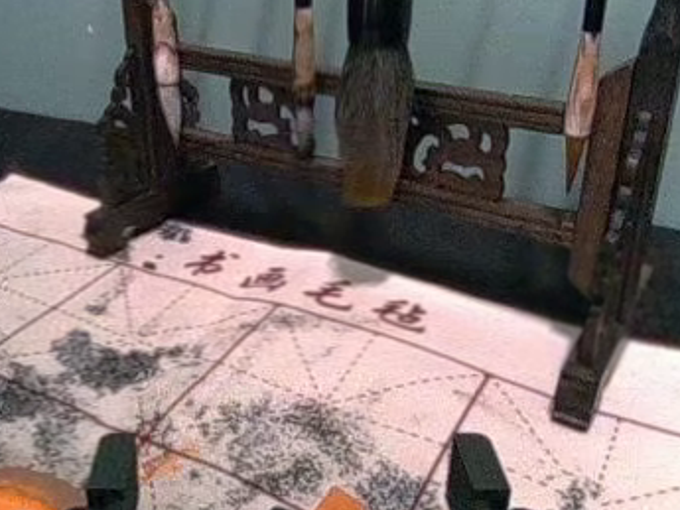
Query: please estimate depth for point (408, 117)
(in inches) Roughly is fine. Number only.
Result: 13
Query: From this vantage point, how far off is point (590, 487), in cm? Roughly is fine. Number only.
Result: 28
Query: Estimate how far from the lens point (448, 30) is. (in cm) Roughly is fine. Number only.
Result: 44
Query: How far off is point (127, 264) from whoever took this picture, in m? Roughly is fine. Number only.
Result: 0.40
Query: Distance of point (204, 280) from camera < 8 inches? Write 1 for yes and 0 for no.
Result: 0
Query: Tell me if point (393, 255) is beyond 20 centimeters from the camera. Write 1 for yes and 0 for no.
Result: 1
